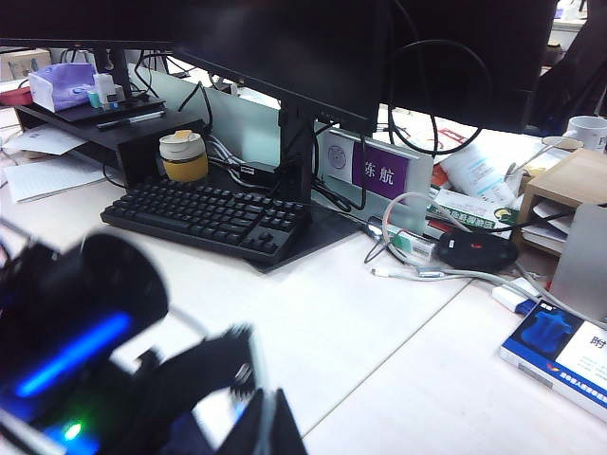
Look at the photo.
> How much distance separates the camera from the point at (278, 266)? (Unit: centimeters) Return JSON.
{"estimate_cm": 68}
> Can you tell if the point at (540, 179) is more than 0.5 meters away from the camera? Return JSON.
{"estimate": true}
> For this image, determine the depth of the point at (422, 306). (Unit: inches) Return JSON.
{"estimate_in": 24}
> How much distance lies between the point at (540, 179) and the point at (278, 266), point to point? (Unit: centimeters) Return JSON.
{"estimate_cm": 41}
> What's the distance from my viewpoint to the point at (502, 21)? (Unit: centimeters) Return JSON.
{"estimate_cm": 57}
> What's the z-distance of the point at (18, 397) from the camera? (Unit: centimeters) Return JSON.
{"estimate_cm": 23}
